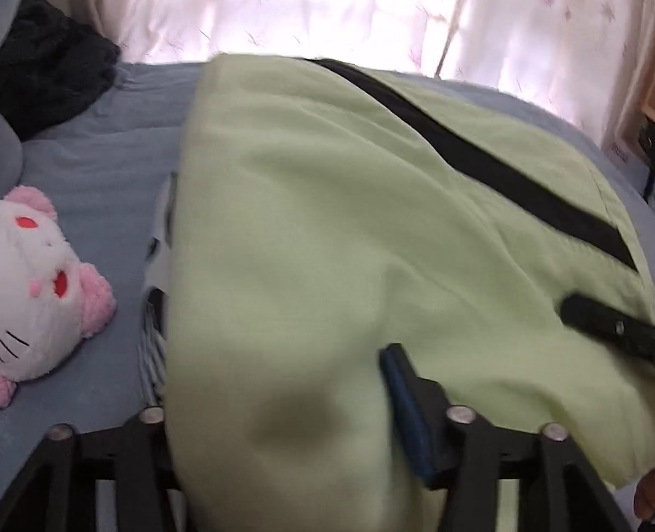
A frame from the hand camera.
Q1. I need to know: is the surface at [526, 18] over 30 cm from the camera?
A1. Yes

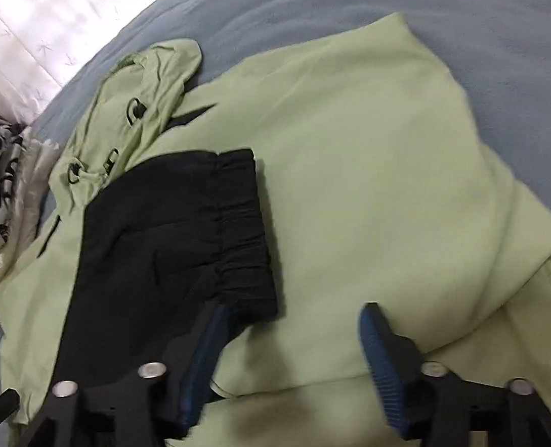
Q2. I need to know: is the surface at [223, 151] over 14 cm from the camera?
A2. Yes

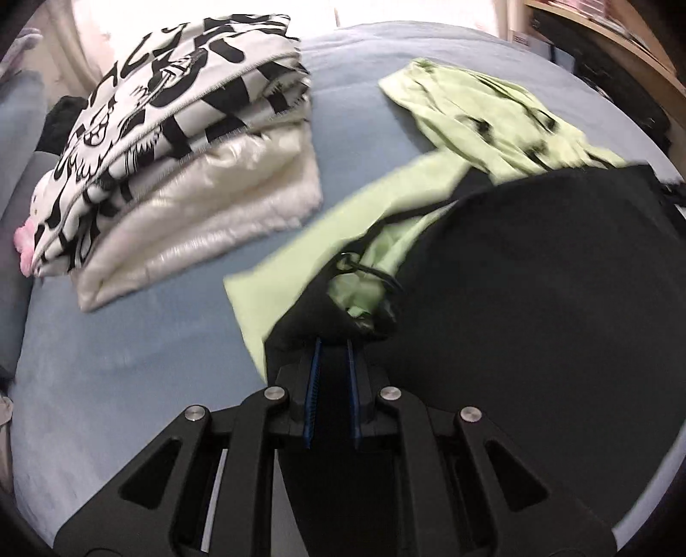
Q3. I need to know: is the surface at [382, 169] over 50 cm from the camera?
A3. No

